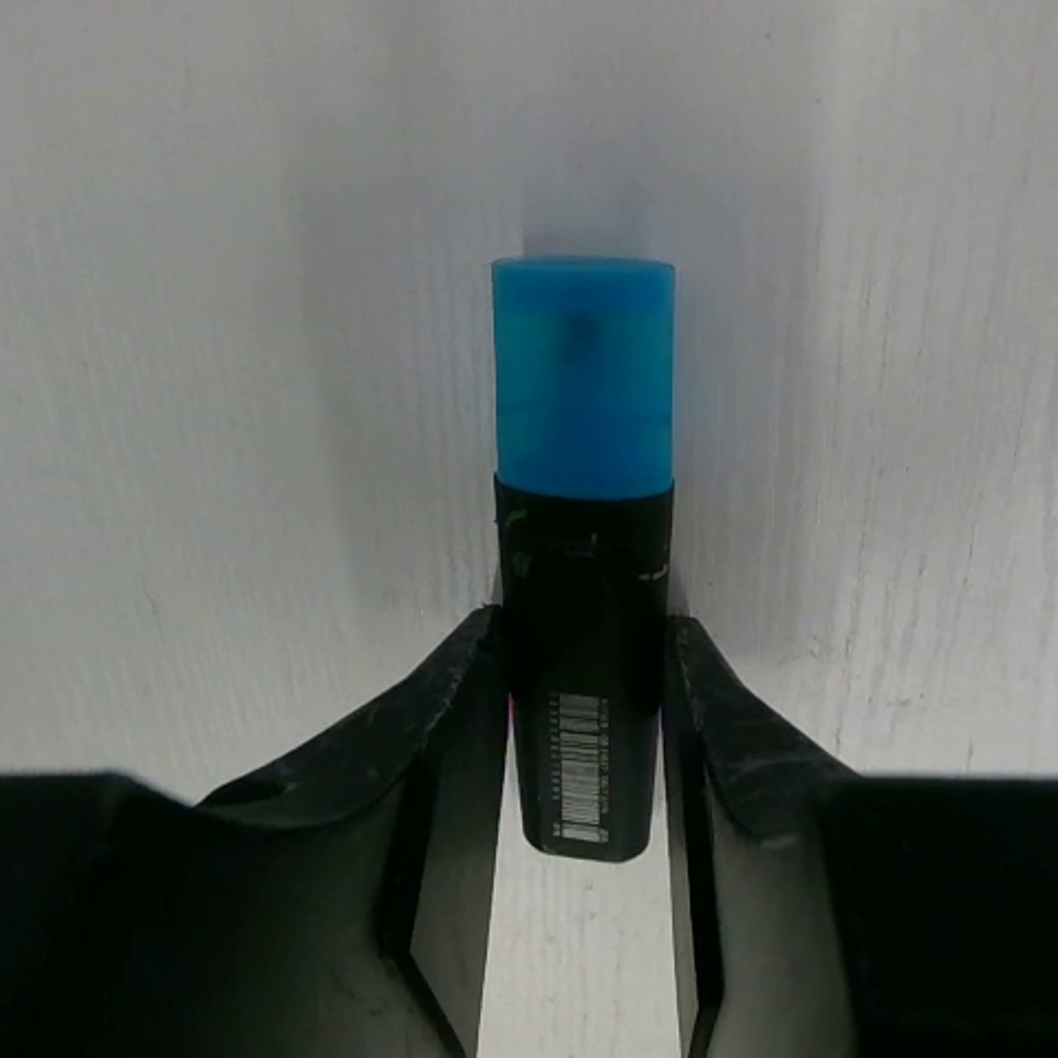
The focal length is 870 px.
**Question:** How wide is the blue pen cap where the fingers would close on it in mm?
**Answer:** Around 25 mm

